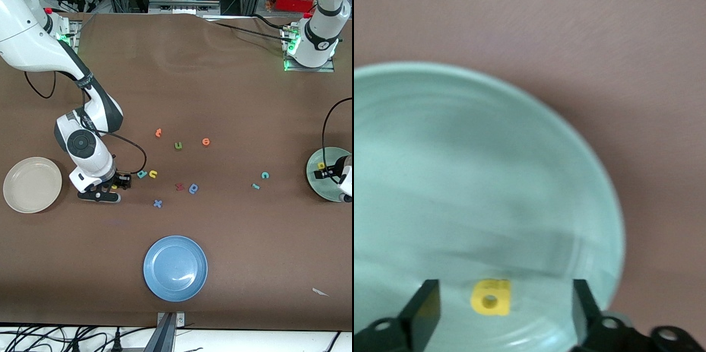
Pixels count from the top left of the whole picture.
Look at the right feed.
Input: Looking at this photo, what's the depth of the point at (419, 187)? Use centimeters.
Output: 16.3 centimeters
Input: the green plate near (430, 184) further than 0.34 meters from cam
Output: No
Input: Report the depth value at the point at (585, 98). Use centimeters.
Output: 15.1 centimeters
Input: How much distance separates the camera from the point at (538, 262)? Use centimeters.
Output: 18.1 centimeters
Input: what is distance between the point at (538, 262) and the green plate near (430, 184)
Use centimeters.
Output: 8.0 centimeters
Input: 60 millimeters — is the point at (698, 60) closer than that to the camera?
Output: No
